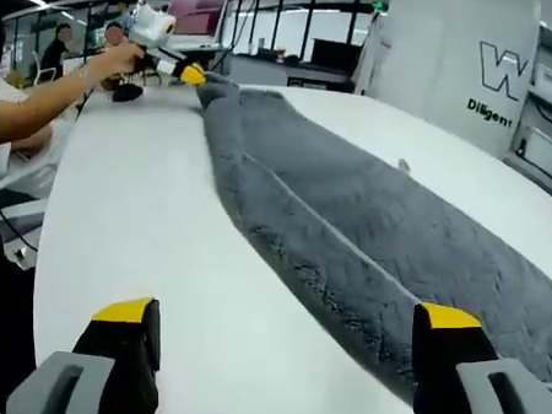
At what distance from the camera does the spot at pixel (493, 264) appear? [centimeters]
20.0 cm
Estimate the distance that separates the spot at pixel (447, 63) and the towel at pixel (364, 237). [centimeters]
274.9 cm
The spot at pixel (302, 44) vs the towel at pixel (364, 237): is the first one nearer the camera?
no
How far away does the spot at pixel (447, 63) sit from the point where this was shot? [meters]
1.887 m
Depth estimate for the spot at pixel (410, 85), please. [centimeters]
225.8 cm
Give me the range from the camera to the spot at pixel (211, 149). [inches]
12.9 in
